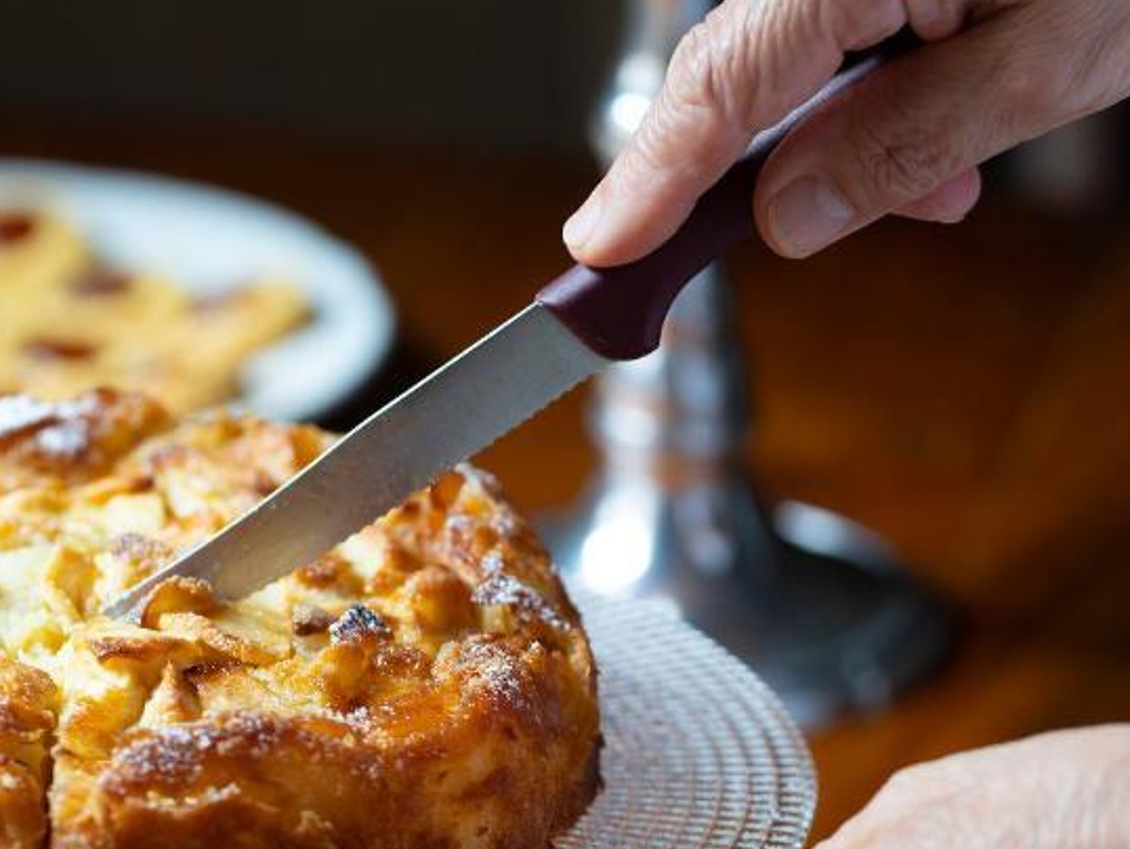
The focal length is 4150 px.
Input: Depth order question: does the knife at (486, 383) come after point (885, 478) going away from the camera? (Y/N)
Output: N.
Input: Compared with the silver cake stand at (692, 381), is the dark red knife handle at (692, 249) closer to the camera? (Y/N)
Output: Y.
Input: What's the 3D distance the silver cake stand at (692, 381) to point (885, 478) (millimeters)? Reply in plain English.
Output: That's roughly 109 millimeters.
